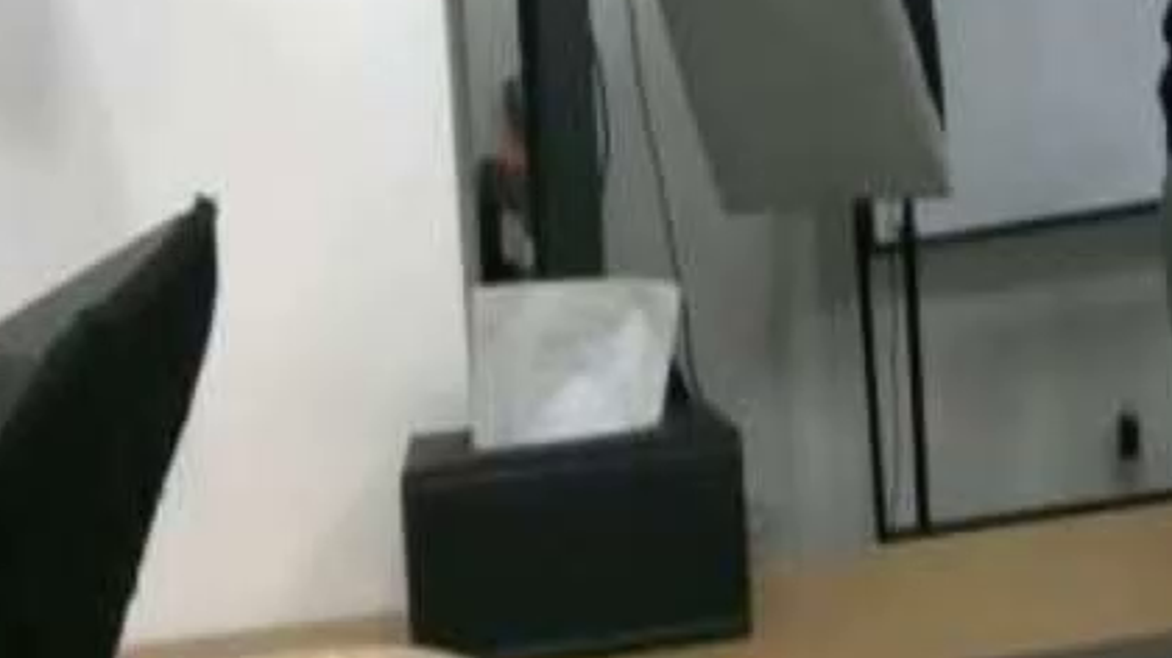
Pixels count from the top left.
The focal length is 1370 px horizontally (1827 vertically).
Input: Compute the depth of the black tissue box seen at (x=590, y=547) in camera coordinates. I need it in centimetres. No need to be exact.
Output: Maybe 79 cm.
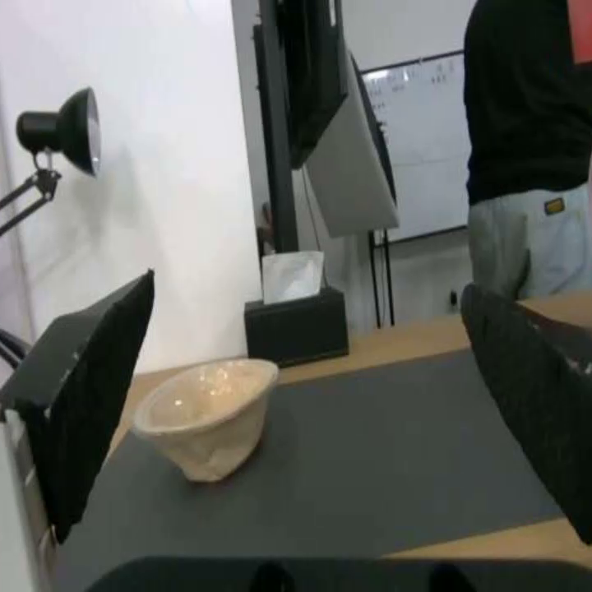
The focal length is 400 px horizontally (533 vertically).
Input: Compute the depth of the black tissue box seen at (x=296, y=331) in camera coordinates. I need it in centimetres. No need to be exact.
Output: Maybe 78 cm.
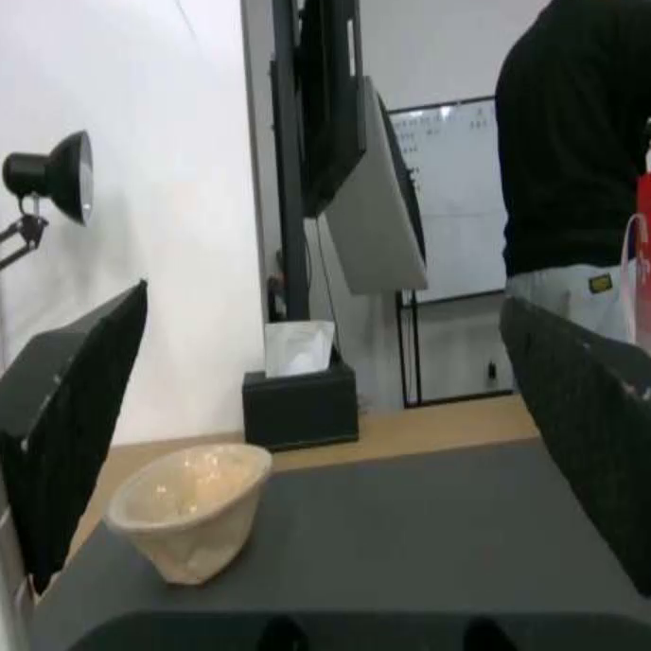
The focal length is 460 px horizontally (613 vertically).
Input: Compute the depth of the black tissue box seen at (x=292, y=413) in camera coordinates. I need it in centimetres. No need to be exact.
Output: Maybe 80 cm.
